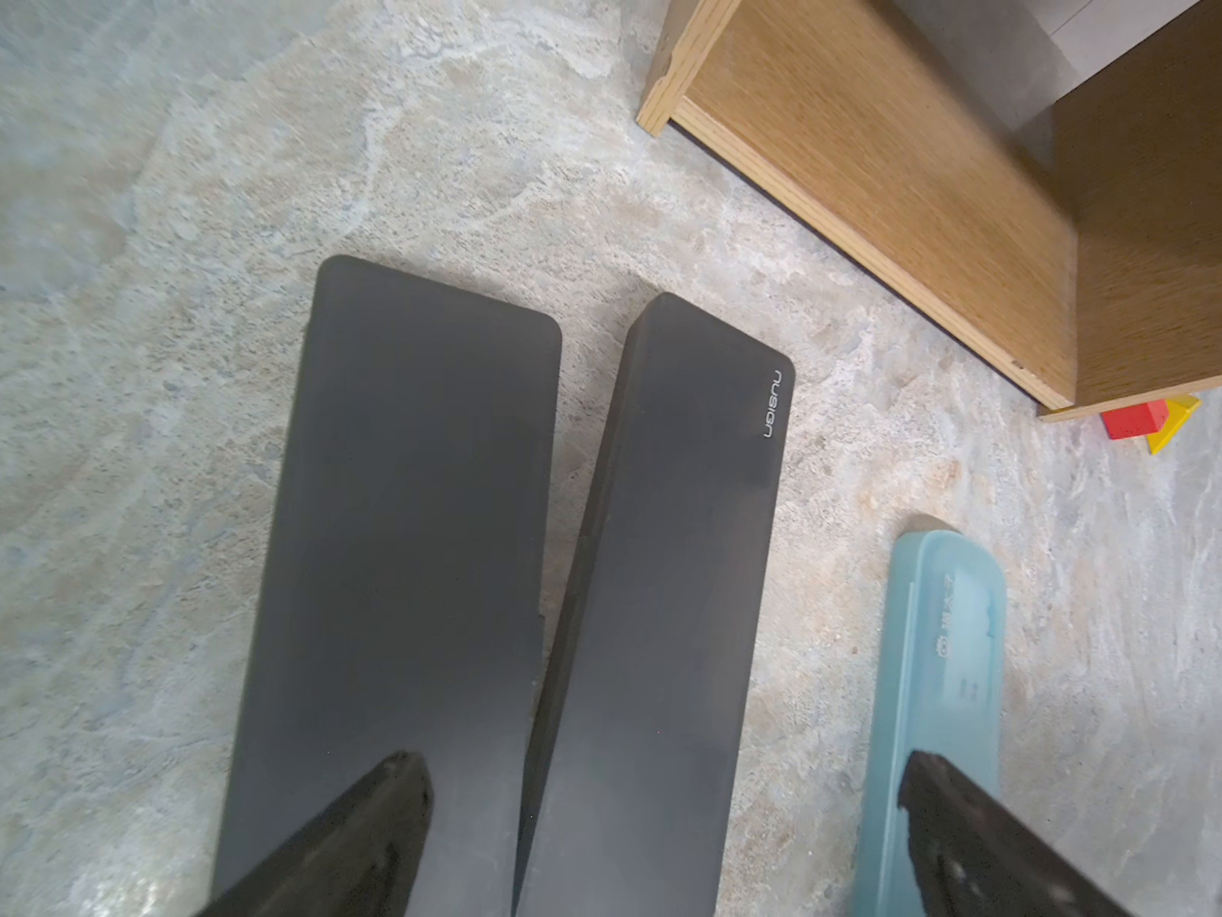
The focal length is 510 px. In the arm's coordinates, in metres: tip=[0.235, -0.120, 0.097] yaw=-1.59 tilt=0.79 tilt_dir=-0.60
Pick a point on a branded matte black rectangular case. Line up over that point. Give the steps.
Branded matte black rectangular case: at (395, 651)
Spot straight below the gripper: (558, 693)
Offset right in the image ≈ -0.045 m
Offset up in the image ≈ 0.015 m
Image right, in the arm's axes = (cos(yaw), sin(yaw)) = (cos(-1.59), sin(-1.59)) = (-0.019, -1.000)
Image up, in the arm's axes = (-sin(yaw), cos(yaw)) = (1.000, -0.019)
Move = offset right × image right + offset up × image up = -0.045 × (-0.019, -1.000) + 0.015 × (1.000, -0.019) = (0.016, 0.045) m
New position = tip + move = (0.235, -0.120) + (0.016, 0.045) = (0.251, -0.075) m
Distance to move = √(0.016² + 0.045²) = 0.048 m
Lined up already (within 0.02 m)? 0.048 ≥ 0.02, so no
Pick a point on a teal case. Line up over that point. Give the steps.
Teal case: at (940, 670)
Spot straight below the gripper: (558, 693)
Offset right in the image ≈ 0.186 m
Offset up in the image ≈ -0.009 m, ignoring height (the point only appears above the landing spot because of the viewpoint)
Image right, in the arm's axes = (cos(yaw), sin(yaw)) = (cos(-1.59), sin(-1.59)) = (-0.019, -1.000)
Image up, in the arm's axes = (-sin(yaw), cos(yaw)) = (1.000, -0.019)
Move = offset right × image right + offset up × image up = 0.186 × (-0.019, -1.000) + (-0.009) × (1.000, -0.019) = (-0.013, -0.186) m
New position = tip + move = (0.235, -0.120) + (-0.013, -0.186) = (0.222, -0.306) m
Distance to move = √((-0.013)² + (-0.186)²) = 0.186 m
Lined up already (within 0.02 m)? 0.186 ≥ 0.02, so no
